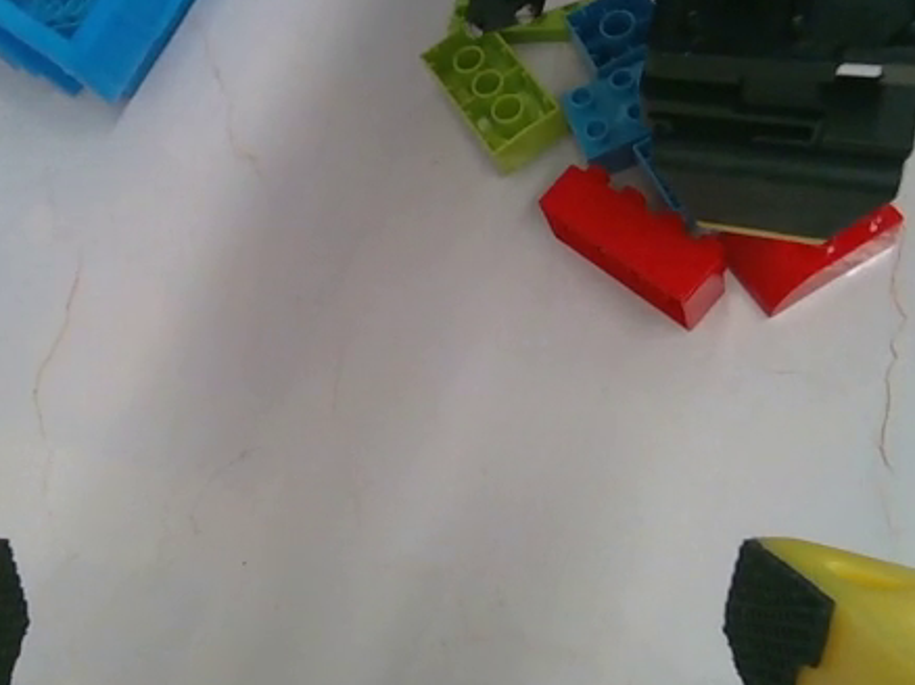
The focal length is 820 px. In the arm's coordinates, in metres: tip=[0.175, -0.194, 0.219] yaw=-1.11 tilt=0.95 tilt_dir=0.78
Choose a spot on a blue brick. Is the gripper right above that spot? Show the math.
Blue brick: at (602, 111)
Where the gripper would land: (630, 627)
Offset right in the image ≈ 0.020 m (measured parallel to the ground, though from here the point appears left of the landing spot)
Offset up in the image ≈ 0.179 m
Image right, in the arm's axes = (cos(yaw), sin(yaw)) = (cos(-1.11), sin(-1.11)) = (0.445, -0.896)
Image up, in the arm's axes = (-sin(yaw), cos(yaw)) = (0.896, 0.445)
Move = offset right × image right + offset up × image up = 0.020 × (0.445, -0.896) + 0.179 × (0.896, 0.445) = (0.169, 0.062) m
New position = tip + move = (0.175, -0.194) + (0.169, 0.062) = (0.344, -0.132) m
Length of the move = √(0.169² + 0.062²) = 0.180 m
Lined up (within 0.02 m)? 0.180 ≥ 0.02, so no
